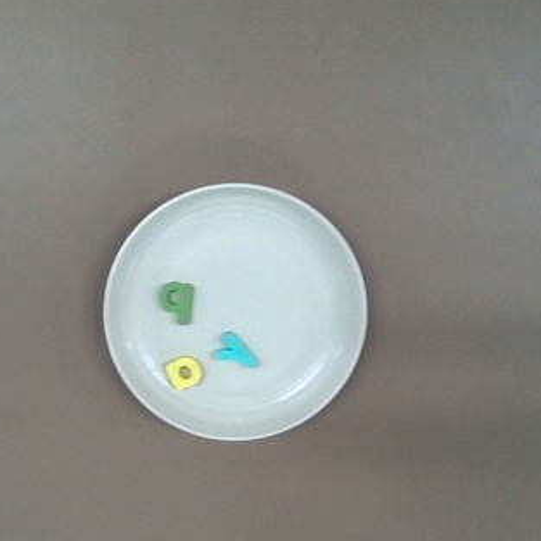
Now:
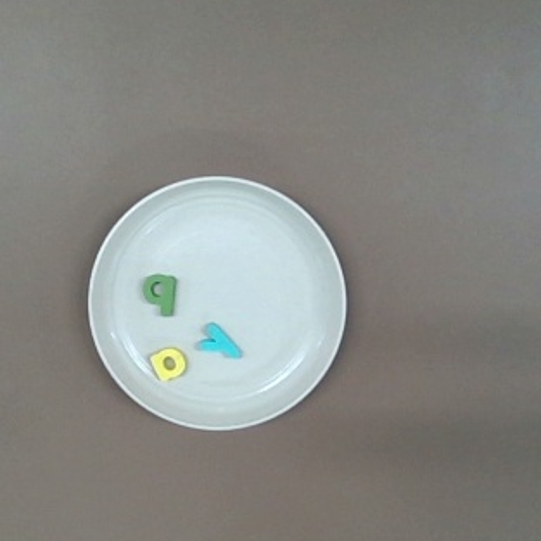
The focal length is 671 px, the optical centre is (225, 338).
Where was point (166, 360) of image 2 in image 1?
[182, 369]
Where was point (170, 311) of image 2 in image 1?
[187, 320]
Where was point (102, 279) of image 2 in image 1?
[118, 286]
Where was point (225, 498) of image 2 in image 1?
[240, 508]
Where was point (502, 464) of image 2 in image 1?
[520, 475]
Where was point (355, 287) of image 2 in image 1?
[374, 296]
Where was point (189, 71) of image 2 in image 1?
[208, 75]
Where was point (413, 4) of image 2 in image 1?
[438, 9]
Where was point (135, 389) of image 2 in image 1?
[150, 399]
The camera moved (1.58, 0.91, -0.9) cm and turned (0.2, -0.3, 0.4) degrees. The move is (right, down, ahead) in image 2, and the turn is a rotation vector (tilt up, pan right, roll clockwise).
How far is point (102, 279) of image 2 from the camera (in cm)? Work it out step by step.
In image 1: (118, 286)
Lens distortion: small
Without the rotation = (118, 286) rotated by (-0.2, 0.3, -0.4) degrees = (121, 289)
Parallax in x = 121 - 102 = 19 px
Pixels from centre = 121 - 225 = -104 px
Depth = (focal length · move right - pixels from centre · move ahead) / parallax = (671 · 1.58 - (-104) · (-0.9)) / 19 = (1060.18 - 93.6) / 19 = 966.58 / 19 = 50.9 cm
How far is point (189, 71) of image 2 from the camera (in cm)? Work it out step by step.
In image 1: (208, 75)
Lens distortion: small
Without the rotation = (208, 75) rotated by (-0.2, 0.3, -0.4) degrees = (210, 78)
Parallax in x = 210 - 189 = 21 px
Pixels from centre = 210 - 225 = -15 px
Depth = (focal length · move right - pixels from centre · move ahead) / parallax = (671 · 1.58 - (-15) · (-0.9)) / 21 = (1060.18 - 13.5) / 21 = 1046.68 / 21 = 49.8 cm
